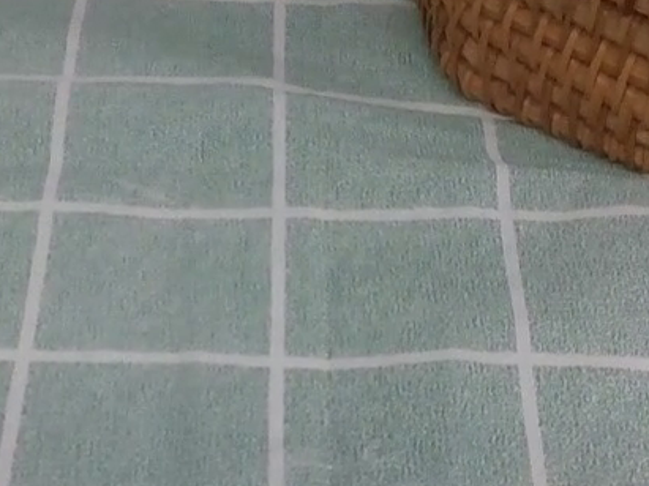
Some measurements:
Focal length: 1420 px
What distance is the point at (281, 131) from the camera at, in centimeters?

32.2 centimeters

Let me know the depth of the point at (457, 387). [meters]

0.270 meters

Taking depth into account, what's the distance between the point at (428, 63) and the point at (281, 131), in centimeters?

4.5 centimeters

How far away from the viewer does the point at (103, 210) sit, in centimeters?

29.9 centimeters

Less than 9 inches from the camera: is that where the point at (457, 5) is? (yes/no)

No

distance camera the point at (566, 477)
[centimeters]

25.6 centimeters

